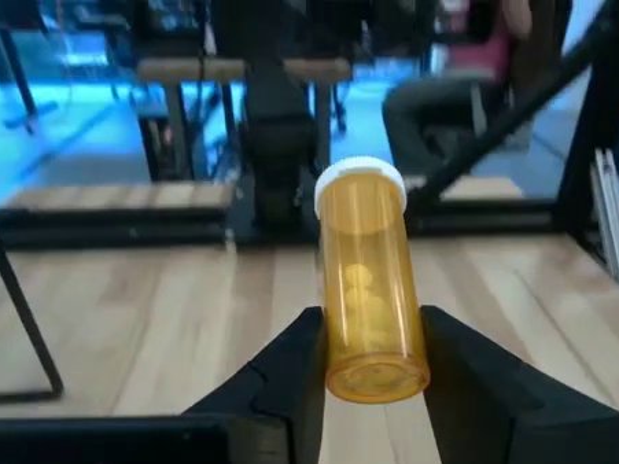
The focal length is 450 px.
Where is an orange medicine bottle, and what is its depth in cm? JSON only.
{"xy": [376, 361], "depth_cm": 8.9}
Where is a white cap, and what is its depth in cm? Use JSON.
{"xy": [358, 164], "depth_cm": 12.0}
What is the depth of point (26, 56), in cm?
349.8
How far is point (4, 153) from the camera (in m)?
2.943
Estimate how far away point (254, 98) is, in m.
0.456
